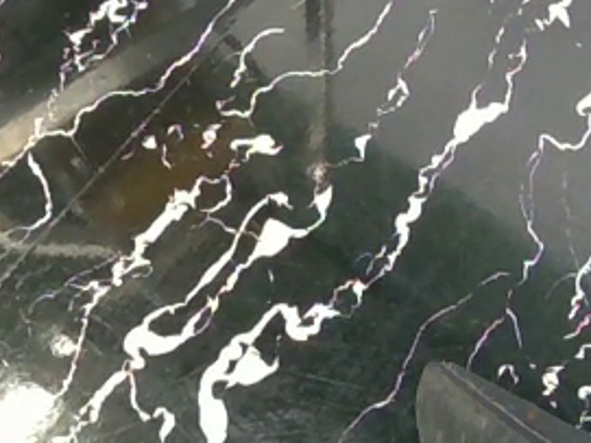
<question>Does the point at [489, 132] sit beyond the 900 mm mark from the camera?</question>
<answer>No</answer>
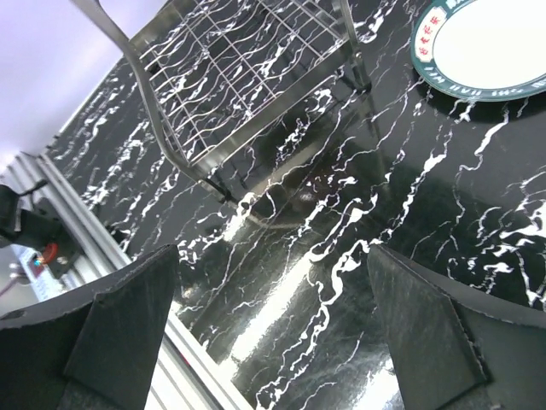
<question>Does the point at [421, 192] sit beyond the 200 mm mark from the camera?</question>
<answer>Yes</answer>
